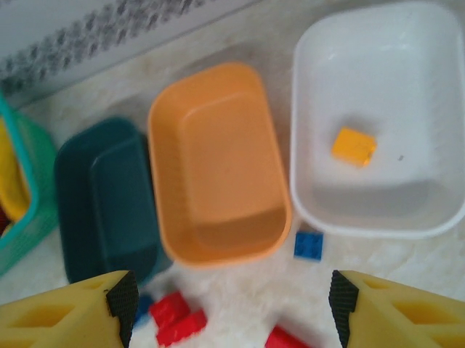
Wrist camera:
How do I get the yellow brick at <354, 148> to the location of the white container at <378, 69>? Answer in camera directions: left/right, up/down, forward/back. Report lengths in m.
0.046 right; 0.103 up; 0.033 forward

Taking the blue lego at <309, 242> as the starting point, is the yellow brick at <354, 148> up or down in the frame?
up

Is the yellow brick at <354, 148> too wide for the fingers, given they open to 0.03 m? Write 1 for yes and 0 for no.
1

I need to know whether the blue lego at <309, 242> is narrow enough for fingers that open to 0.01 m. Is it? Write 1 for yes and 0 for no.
0

